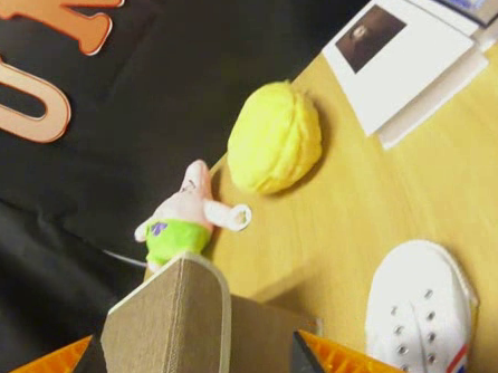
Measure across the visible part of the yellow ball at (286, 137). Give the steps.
True size ≈ 12.3 cm
Endpoints: (229, 137), (321, 137)
Size in the image = 321 - 229 = 92 px
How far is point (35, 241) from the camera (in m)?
1.106
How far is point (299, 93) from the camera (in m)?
0.476
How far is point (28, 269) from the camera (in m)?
1.061
